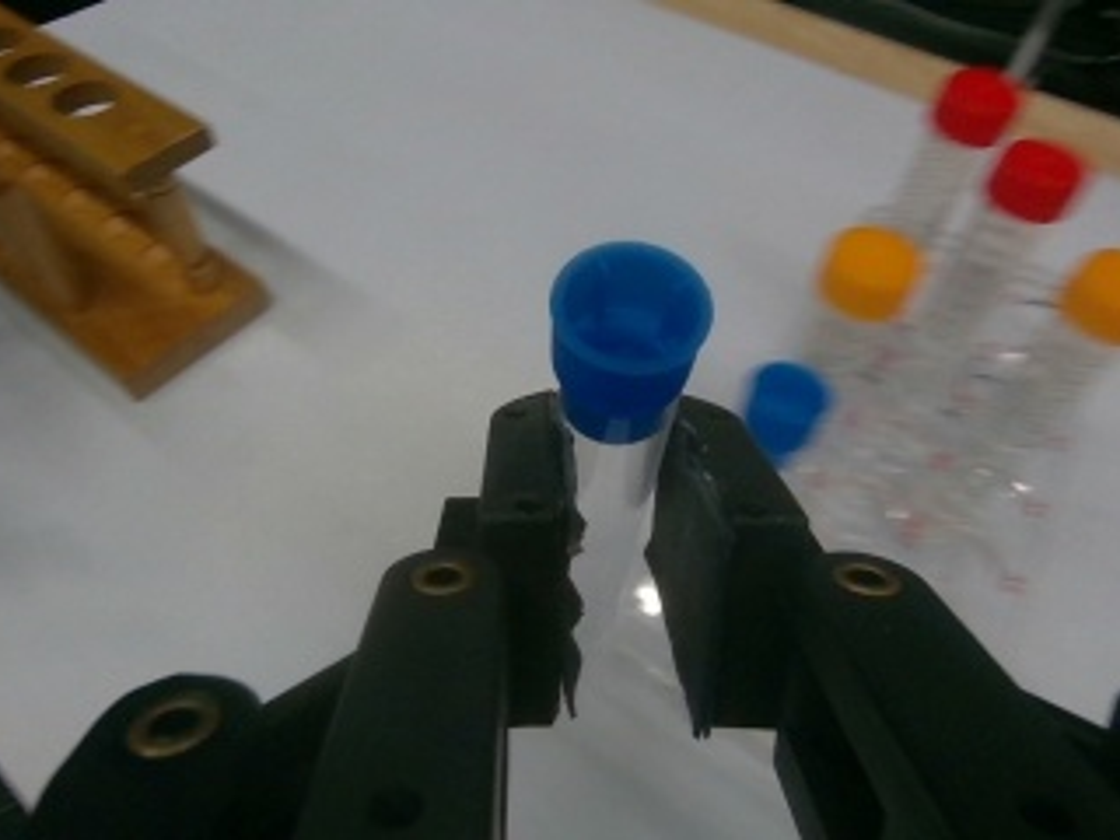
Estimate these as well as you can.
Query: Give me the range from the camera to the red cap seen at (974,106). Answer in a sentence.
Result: From the lens, the red cap seen at (974,106) is about 19.4 cm away.
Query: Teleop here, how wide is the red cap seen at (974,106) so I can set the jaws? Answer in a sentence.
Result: Width-wise, the red cap seen at (974,106) comes in at 1.8 cm.
